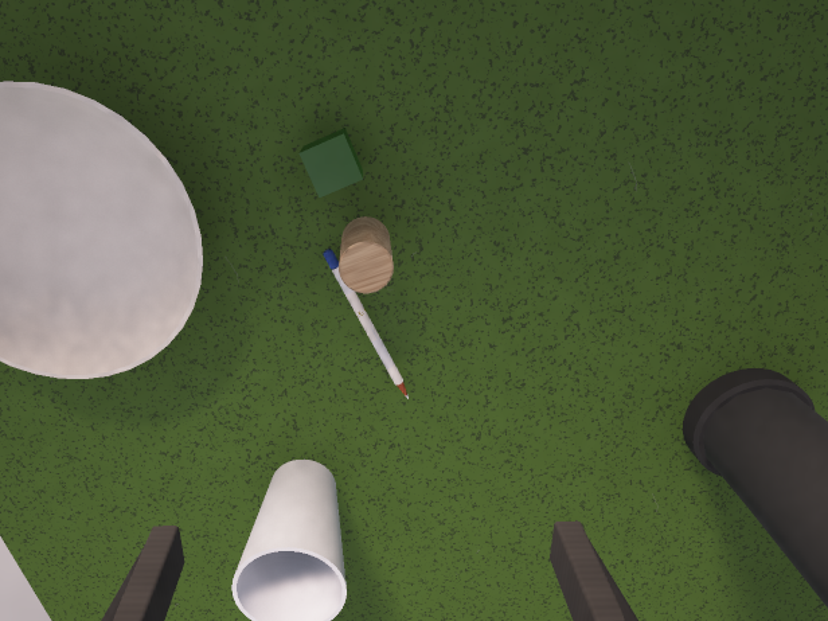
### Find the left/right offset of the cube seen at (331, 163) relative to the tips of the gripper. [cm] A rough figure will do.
left by 2

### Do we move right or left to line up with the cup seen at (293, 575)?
left

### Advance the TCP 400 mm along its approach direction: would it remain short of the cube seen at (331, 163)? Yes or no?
No

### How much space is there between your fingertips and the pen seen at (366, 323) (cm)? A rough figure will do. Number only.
30

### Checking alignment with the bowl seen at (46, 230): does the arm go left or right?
left

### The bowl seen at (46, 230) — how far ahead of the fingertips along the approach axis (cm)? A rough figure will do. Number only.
30

